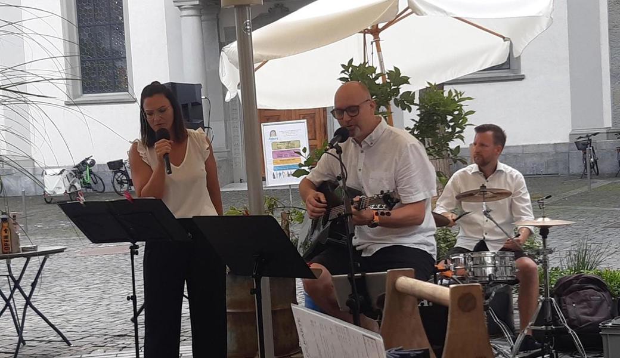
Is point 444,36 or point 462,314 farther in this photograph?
point 444,36

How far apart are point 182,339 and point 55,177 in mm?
15427

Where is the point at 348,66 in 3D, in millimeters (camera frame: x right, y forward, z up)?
(326, 7711, 953)

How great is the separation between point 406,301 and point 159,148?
2270 mm

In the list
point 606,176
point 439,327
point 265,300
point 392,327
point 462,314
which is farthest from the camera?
point 606,176

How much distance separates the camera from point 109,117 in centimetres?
2361

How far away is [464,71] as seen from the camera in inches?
350

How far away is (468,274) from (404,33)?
439 cm

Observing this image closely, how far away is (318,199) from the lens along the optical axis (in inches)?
213

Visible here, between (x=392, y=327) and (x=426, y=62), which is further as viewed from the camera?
(x=426, y=62)

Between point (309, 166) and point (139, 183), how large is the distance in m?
2.42

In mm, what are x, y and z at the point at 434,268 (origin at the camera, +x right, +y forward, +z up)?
(744, 5441, -537)

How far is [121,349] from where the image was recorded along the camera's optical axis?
22.5ft

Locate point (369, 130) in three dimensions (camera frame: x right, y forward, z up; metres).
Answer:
(0.36, 5.48, 0.29)

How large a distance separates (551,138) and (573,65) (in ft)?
5.70

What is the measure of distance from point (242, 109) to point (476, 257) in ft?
5.35

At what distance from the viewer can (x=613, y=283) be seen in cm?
662

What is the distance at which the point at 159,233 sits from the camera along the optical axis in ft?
15.0

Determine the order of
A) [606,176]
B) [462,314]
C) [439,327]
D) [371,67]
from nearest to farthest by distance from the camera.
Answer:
1. [462,314]
2. [439,327]
3. [371,67]
4. [606,176]

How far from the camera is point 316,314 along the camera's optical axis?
2.56 m

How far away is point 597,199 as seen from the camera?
1526 cm

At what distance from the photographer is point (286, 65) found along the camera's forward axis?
888 centimetres

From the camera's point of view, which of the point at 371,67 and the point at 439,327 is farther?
the point at 371,67
